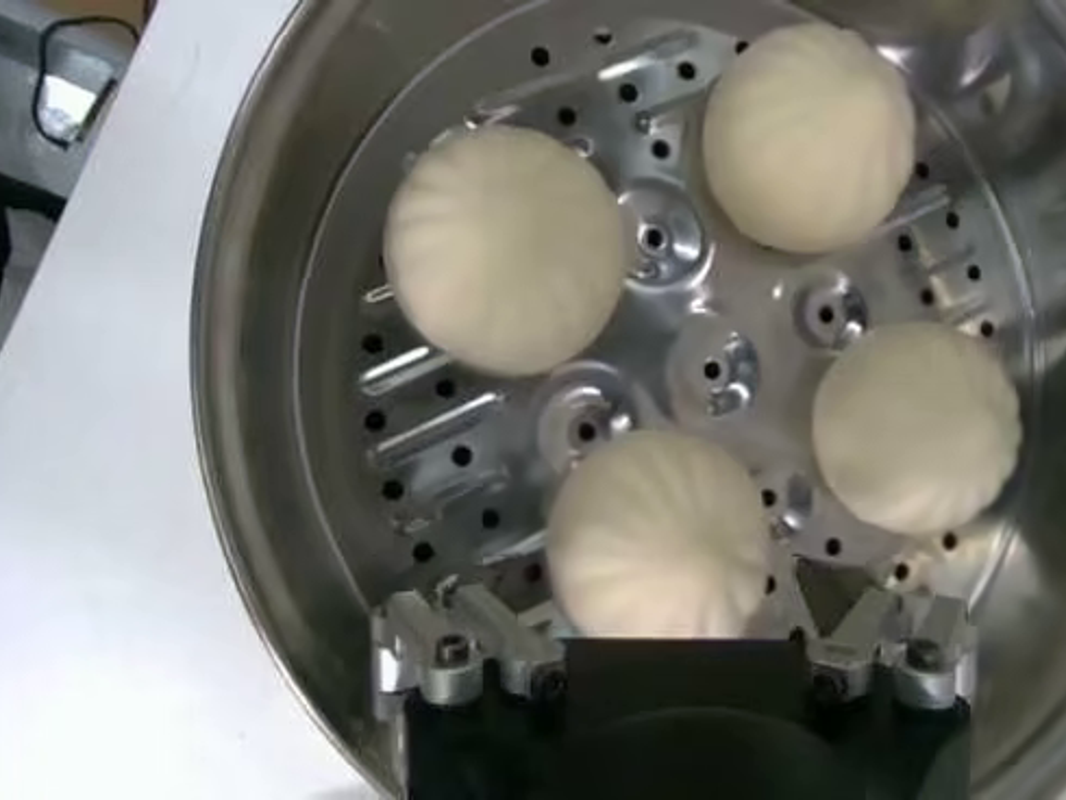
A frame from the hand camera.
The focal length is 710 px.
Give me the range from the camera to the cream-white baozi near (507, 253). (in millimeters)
The depth is 198 millimeters.
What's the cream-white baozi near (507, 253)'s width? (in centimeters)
Somewhere near 7.1 centimeters.
